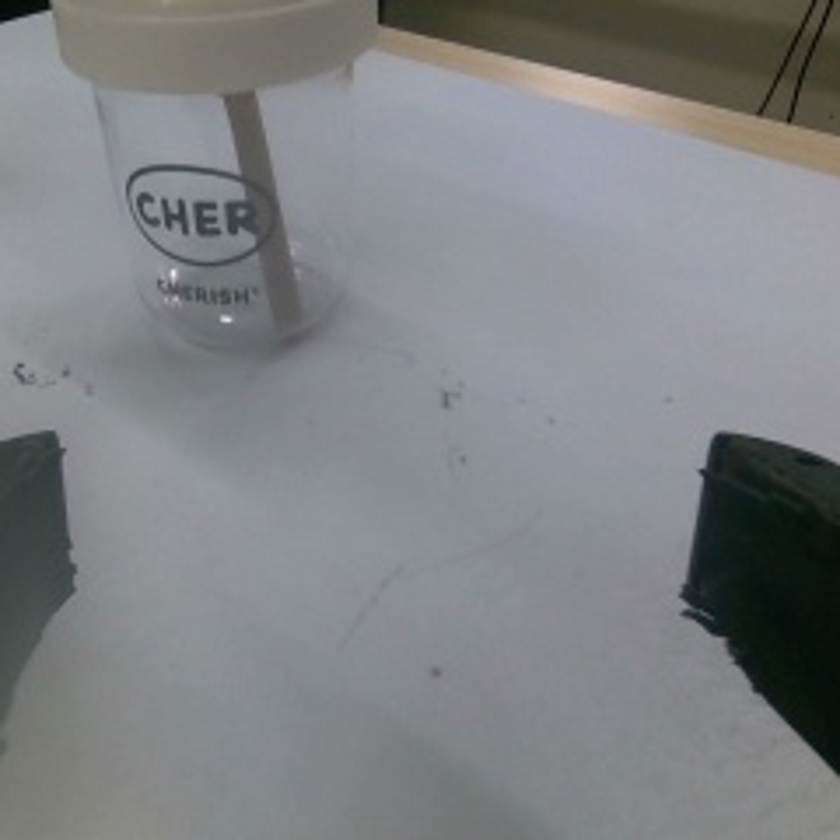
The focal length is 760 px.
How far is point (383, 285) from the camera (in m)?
0.27
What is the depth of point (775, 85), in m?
1.23
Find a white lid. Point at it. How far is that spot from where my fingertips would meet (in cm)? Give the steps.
Where the fingertips would meet: pixel (370, 463), depth ≈ 11.2 cm
White lid: pixel (145, 43), depth ≈ 16.8 cm
Forward = object depth - fingertip depth = 16.8 - 11.2 = 5.6 cm
Right of the fingertips ≈ -4.5 cm
Down from the fingertips ≈ -9.0 cm
Total distance = sqrt(forward^2 + right^2 + down^2) = sqrt(5.6^2 + (-4.5)^2 + (-9.0)^2) = 11.5 cm
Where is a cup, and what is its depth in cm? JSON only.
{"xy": [222, 75], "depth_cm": 17.1}
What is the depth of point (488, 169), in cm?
33.1
